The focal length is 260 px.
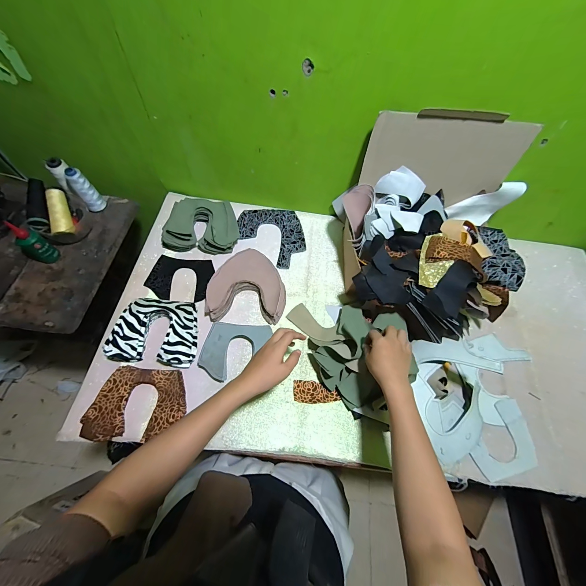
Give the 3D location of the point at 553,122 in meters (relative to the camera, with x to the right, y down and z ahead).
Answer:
(0.482, -0.314, 0.474)

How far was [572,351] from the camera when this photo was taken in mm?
589

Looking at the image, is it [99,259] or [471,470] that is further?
[99,259]

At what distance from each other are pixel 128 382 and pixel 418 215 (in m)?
0.685

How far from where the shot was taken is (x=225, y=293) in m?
0.585

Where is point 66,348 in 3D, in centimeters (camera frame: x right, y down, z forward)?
(-103.0, 25.0, 116.7)

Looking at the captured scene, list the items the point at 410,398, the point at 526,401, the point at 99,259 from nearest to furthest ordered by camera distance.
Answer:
the point at 410,398, the point at 526,401, the point at 99,259

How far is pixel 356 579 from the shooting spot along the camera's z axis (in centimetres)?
68.7

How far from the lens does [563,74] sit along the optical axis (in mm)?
423

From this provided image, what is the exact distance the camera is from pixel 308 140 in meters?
0.556

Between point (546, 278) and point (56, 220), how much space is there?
4.035 ft

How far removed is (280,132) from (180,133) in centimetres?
22.6

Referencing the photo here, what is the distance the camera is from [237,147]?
585 millimetres

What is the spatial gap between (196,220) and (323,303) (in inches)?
15.66

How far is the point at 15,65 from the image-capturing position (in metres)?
0.482

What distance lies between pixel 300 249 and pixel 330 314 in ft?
0.630

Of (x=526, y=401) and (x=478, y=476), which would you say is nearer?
(x=478, y=476)

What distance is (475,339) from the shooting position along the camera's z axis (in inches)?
23.91

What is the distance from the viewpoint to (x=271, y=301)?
1.898 feet

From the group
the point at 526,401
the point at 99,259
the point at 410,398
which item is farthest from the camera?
the point at 99,259

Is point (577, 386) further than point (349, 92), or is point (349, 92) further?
point (577, 386)

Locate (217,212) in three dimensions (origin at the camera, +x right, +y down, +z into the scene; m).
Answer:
(-0.194, -0.205, 0.657)

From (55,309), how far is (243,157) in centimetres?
54.4
